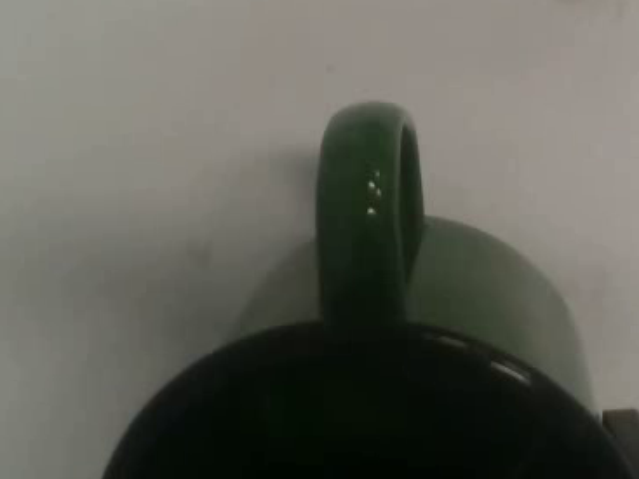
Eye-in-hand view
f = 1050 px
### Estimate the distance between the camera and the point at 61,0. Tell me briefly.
25.6 cm or so.

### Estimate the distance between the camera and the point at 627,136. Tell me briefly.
23.1 cm or so.

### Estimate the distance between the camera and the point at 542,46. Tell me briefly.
23.4 cm or so.

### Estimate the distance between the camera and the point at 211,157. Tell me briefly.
25.2 cm or so.

